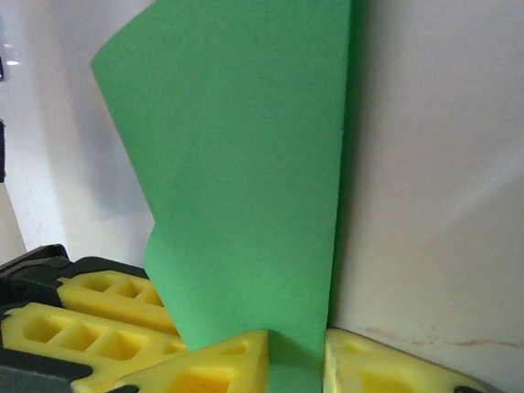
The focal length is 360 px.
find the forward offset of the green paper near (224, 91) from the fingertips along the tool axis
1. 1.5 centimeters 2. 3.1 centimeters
1
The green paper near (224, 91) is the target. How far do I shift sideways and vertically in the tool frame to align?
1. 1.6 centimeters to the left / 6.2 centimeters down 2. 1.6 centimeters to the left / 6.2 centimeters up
2
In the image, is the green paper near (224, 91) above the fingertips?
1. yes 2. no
1
